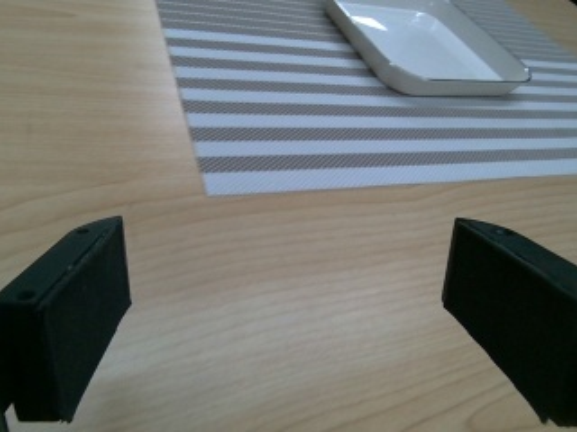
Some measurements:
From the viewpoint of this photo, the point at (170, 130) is 20.4 centimetres away.
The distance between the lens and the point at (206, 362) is 14.0 centimetres.
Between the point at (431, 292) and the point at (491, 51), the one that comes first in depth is the point at (431, 292).
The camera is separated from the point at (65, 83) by 20.1 centimetres.
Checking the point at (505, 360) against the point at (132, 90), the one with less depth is the point at (505, 360).
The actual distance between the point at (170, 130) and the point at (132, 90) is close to 3.7 centimetres.
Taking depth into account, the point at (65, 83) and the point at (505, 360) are 22.7 centimetres apart.
